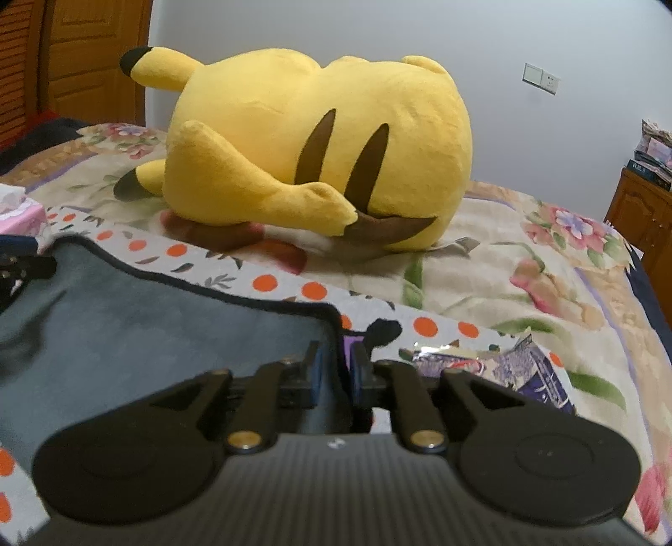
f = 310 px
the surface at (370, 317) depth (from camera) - 9.6 in
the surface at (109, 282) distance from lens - 8.2 in
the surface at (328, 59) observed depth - 44.2 in
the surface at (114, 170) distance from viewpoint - 18.7 in
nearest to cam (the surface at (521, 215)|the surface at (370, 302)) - the surface at (370, 302)
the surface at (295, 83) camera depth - 11.8 in
